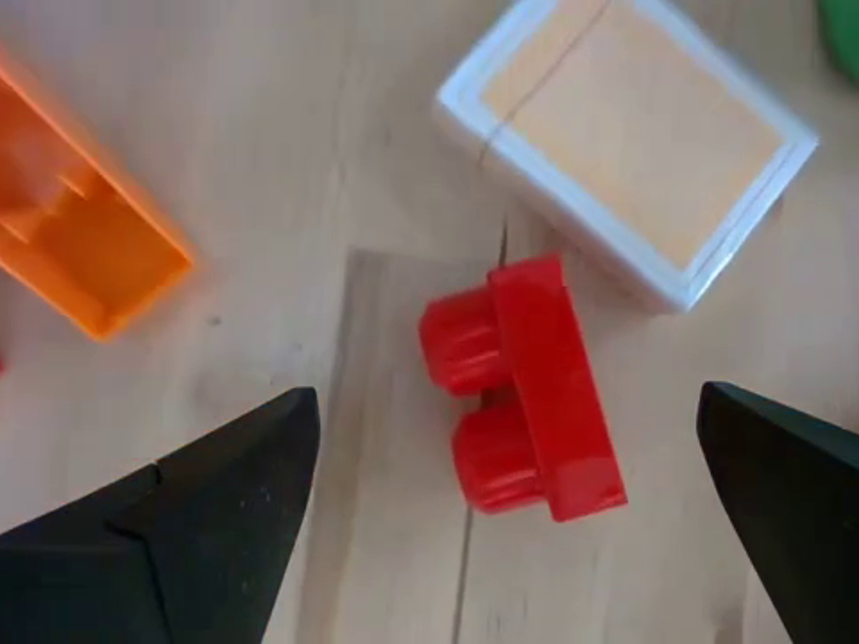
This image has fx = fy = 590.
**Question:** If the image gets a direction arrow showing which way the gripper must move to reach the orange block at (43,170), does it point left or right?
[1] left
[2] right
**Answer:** [1]

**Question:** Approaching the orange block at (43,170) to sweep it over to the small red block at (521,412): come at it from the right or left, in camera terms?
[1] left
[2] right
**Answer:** [1]

